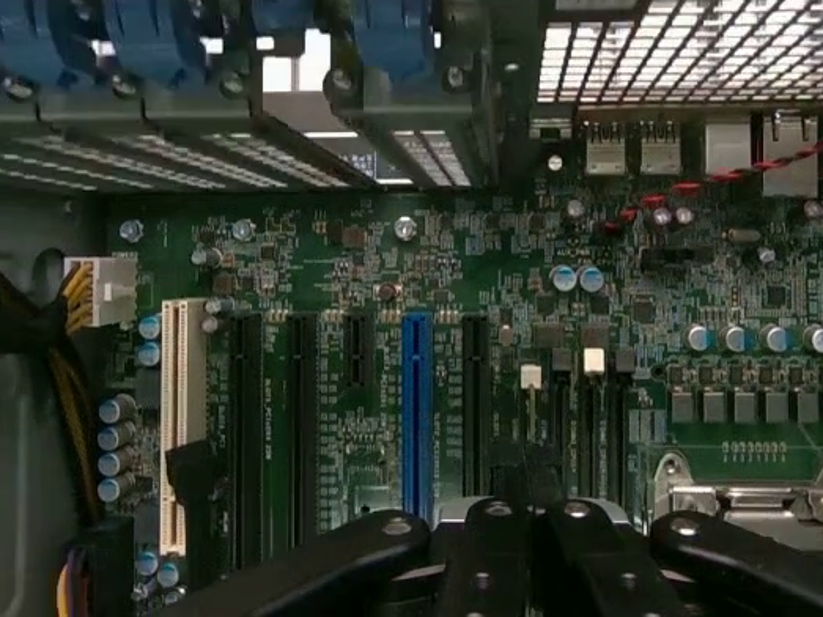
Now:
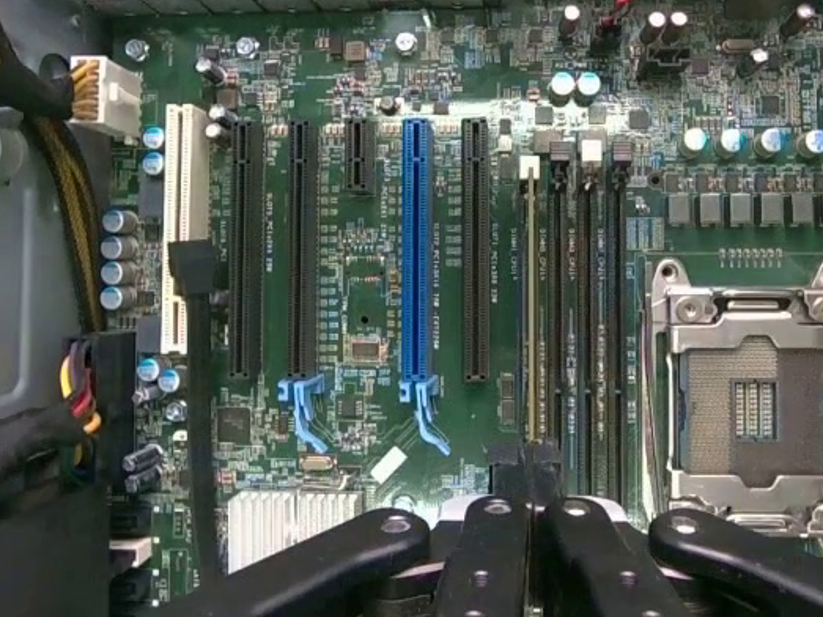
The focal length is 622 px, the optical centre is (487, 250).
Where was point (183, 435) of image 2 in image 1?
out of view
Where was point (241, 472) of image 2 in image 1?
out of view
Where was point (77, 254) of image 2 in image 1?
[74, 446]
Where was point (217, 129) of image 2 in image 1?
[214, 324]
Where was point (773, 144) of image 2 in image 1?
[778, 344]
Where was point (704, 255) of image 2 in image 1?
[707, 449]
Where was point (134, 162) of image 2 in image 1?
[130, 346]
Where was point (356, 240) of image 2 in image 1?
[356, 428]
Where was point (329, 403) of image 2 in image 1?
hidden
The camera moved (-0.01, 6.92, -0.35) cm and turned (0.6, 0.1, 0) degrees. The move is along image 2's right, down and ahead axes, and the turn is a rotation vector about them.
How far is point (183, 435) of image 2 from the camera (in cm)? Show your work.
Match in image 1: out of view, so can't triangulate
Estimated depth ≈ 22.1 cm
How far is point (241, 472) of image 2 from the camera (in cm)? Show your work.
Match in image 1: out of view, so can't triangulate
Estimated depth ≈ 22.0 cm
